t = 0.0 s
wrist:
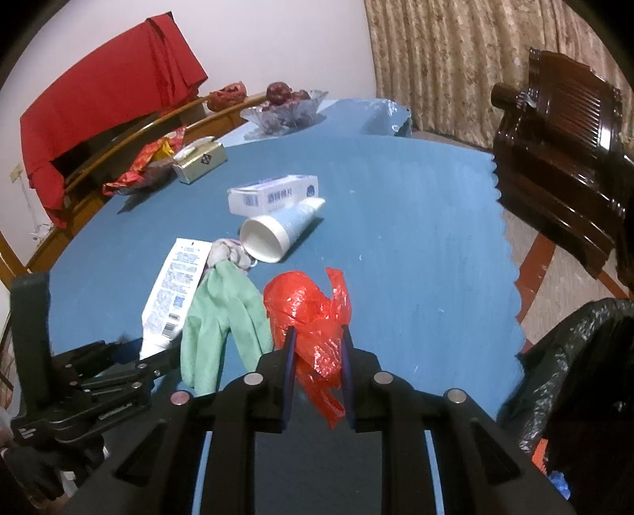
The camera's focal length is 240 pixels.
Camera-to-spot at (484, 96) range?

approximately 115.7cm

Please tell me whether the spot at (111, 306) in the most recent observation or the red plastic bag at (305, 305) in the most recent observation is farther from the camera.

the spot at (111, 306) in the most recent observation

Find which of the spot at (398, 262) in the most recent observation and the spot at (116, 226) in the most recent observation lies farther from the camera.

the spot at (116, 226) in the most recent observation

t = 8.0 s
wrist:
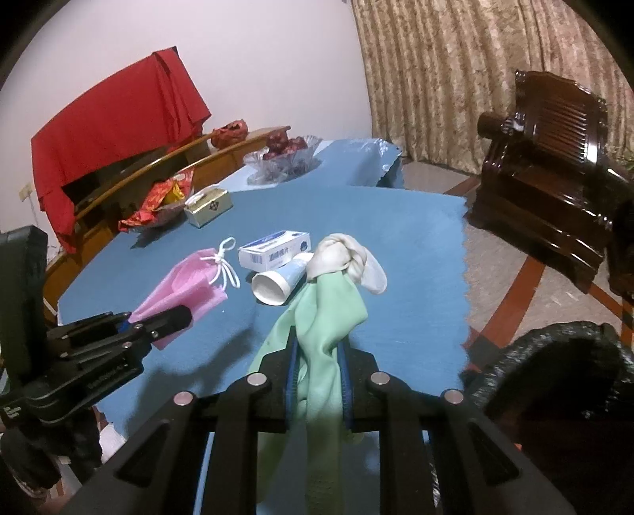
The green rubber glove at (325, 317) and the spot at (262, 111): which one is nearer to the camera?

the green rubber glove at (325, 317)

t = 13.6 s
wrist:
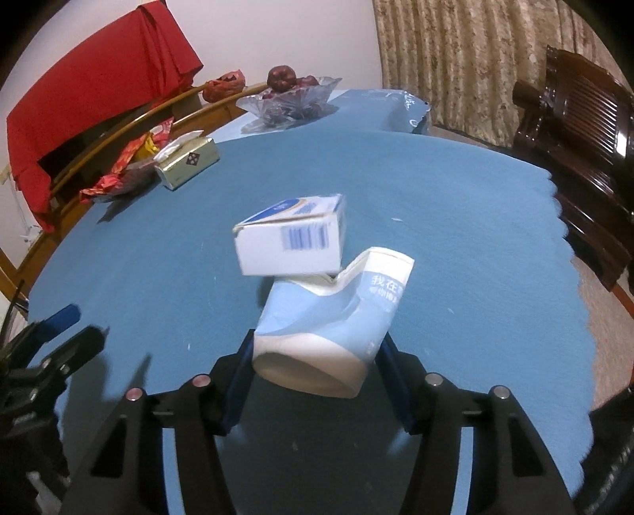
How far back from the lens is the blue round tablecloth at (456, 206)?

approximately 20.5cm

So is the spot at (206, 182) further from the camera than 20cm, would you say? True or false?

true

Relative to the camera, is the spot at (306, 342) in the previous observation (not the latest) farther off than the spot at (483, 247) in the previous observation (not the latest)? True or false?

false

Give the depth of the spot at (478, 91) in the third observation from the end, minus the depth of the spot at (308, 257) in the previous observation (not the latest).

83.6cm

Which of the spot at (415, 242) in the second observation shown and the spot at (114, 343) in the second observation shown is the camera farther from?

the spot at (415, 242) in the second observation shown

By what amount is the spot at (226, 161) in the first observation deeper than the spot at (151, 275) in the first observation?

approximately 23.9cm

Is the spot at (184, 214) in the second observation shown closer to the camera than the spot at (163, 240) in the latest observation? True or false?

false

